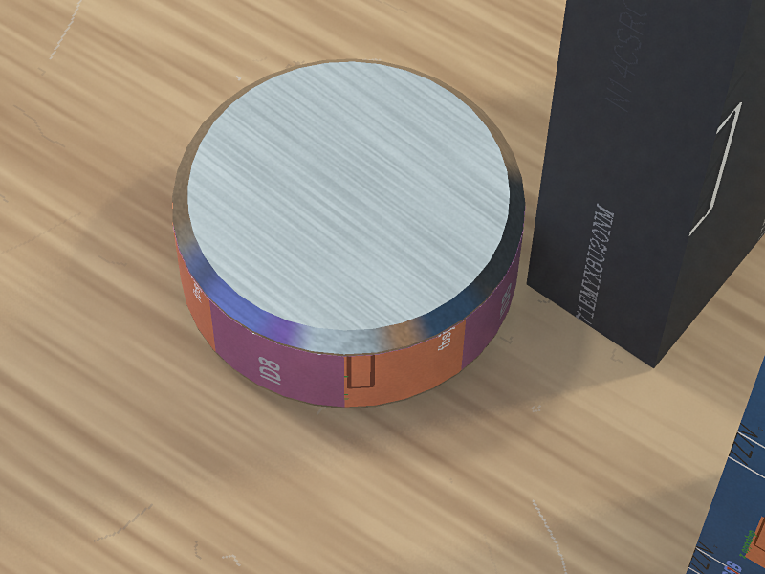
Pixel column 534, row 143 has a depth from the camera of 527 mm.
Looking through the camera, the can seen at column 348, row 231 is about 471 mm away.
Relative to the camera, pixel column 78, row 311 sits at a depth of 499 mm.
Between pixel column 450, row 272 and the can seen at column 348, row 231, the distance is 26 mm.
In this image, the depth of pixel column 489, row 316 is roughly 477 mm.
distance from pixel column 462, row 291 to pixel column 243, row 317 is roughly 51 mm
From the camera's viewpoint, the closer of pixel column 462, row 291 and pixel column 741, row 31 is pixel column 741, row 31.
